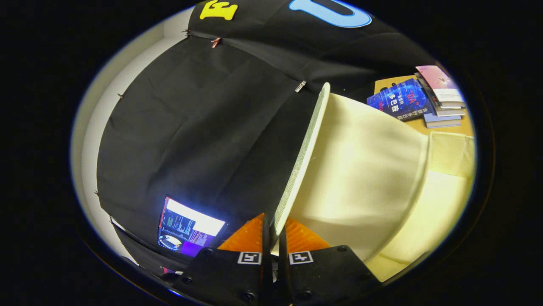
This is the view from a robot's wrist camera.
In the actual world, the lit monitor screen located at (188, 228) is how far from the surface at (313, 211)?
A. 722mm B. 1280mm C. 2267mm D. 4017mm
A. 722mm
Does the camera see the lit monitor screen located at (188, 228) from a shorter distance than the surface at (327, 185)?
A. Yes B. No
B. No
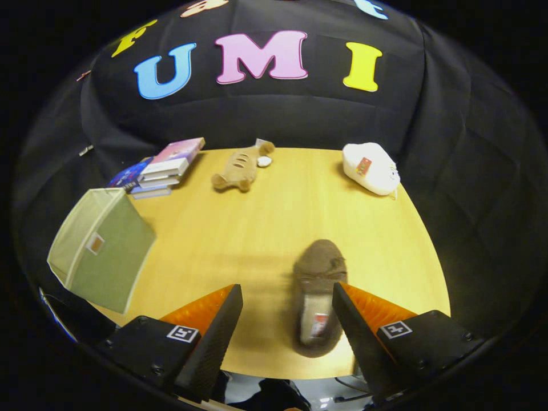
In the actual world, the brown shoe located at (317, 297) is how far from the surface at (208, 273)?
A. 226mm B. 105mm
A. 226mm
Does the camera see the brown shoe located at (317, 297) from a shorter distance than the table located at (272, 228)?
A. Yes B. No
A. Yes
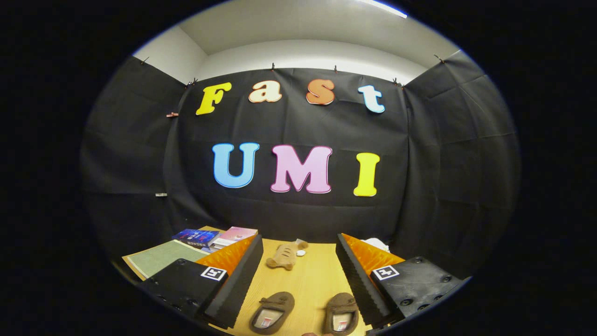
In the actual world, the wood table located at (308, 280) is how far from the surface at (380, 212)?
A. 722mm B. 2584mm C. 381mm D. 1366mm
A. 722mm
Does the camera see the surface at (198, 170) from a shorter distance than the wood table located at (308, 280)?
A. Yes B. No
B. No
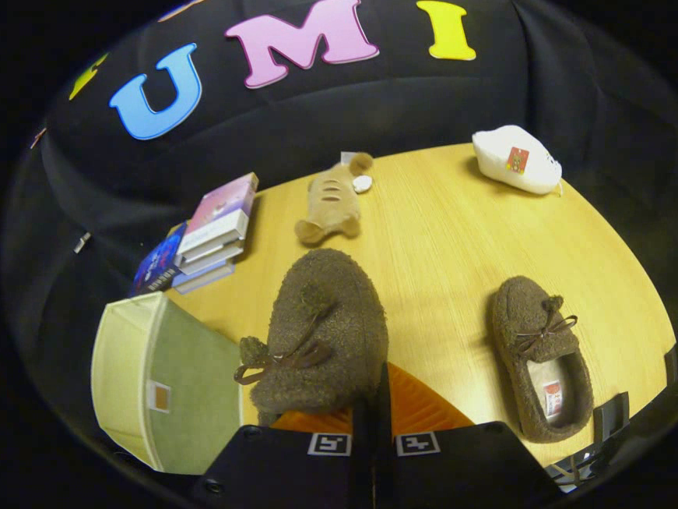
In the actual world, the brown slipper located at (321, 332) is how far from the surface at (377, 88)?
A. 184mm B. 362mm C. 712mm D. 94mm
C. 712mm
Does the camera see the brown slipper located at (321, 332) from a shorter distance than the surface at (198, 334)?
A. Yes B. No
A. Yes
